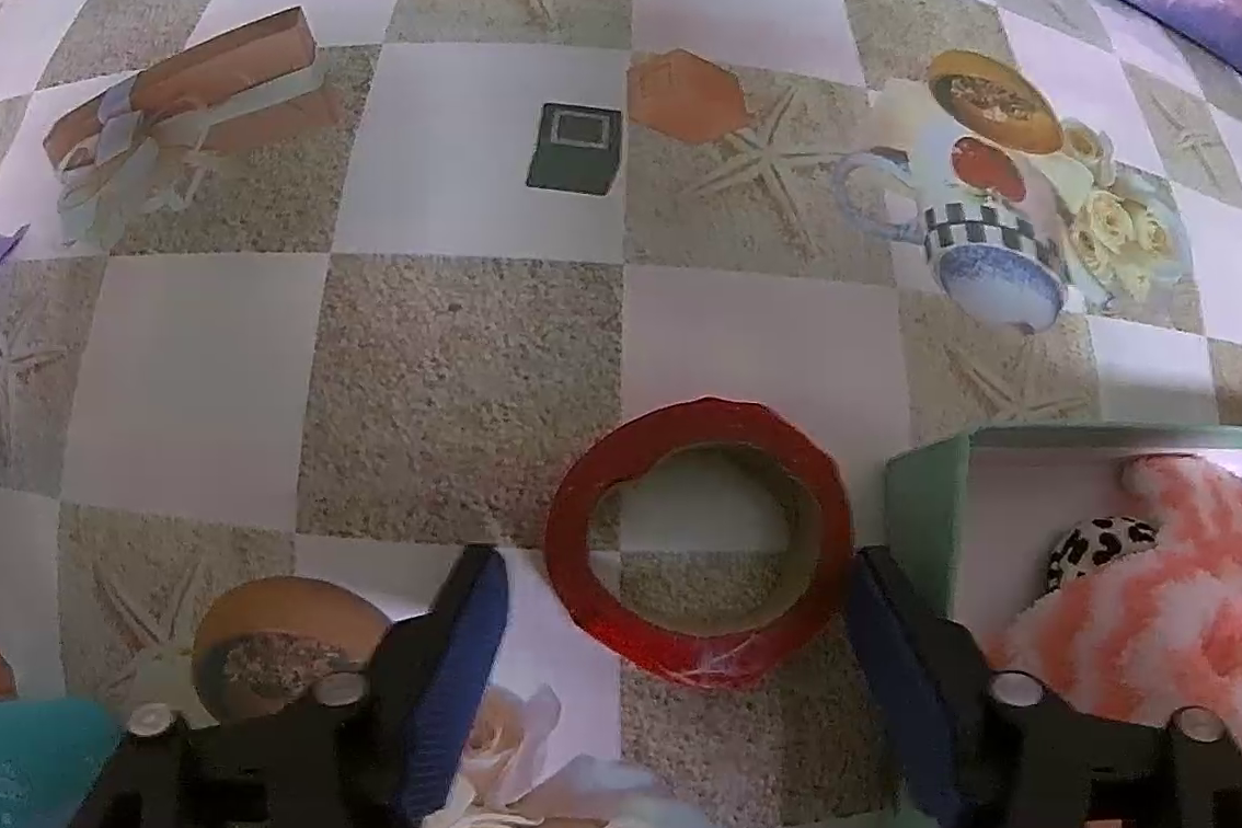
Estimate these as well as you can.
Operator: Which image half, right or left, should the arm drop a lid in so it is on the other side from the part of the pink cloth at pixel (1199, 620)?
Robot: left
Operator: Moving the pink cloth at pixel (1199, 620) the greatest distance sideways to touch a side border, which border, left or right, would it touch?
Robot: left
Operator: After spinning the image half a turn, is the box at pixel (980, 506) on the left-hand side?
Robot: yes
